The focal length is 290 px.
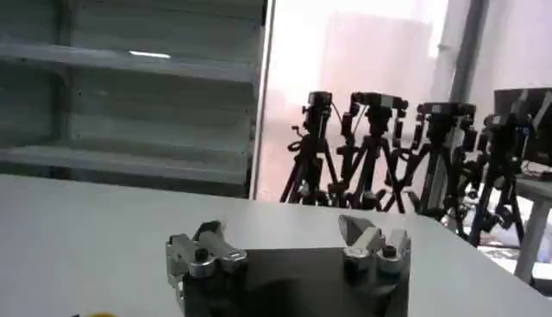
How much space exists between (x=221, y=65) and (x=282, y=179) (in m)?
0.63

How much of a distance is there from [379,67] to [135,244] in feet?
4.94

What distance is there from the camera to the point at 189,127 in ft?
4.48

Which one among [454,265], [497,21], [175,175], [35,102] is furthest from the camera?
[497,21]

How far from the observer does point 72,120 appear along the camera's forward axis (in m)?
1.35

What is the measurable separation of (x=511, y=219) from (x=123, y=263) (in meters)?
1.33

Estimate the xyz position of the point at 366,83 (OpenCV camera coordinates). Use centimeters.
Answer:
(47.4, -43.8, 154.2)

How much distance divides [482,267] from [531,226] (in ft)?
3.61

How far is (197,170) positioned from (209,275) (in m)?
0.94

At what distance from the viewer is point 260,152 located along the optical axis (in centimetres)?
142.3

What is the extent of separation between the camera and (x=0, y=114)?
1043mm

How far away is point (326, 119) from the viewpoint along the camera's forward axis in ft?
3.38

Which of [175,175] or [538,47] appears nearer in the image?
[175,175]

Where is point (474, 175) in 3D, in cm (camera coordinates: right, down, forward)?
(88.0, 5.0, 127.4)

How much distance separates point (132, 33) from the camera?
4.293 ft

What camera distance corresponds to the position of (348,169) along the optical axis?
119.2 centimetres

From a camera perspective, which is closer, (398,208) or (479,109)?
(398,208)

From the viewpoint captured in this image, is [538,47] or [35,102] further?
[538,47]

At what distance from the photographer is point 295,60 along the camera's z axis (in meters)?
1.43

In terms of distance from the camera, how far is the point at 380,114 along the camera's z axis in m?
1.18

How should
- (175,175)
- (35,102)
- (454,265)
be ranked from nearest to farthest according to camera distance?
(454,265) → (175,175) → (35,102)

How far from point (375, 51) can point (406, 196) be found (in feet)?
2.56

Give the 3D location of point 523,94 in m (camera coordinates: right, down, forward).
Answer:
(1.209, -0.346, 1.401)
